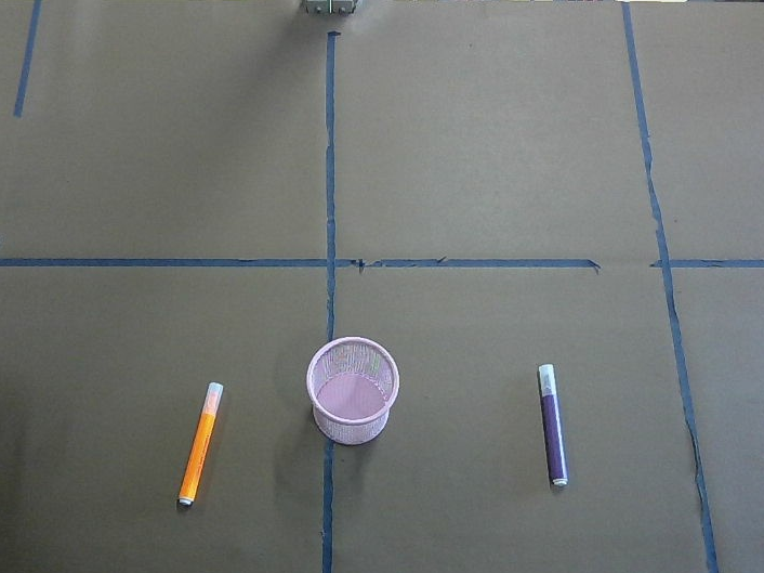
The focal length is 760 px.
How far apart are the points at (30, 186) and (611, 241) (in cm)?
71.4
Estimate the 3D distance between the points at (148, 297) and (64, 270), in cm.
10.8
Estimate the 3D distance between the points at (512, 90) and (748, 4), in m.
0.369
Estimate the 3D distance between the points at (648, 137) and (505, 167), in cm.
19.3
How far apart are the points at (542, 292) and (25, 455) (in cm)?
60.8
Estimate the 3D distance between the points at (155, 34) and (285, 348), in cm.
49.1
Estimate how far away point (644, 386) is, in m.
0.853
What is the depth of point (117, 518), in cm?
79.2
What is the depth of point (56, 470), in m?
0.811
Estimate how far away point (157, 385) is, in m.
0.847
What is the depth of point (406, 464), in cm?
81.5
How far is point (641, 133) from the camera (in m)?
0.972
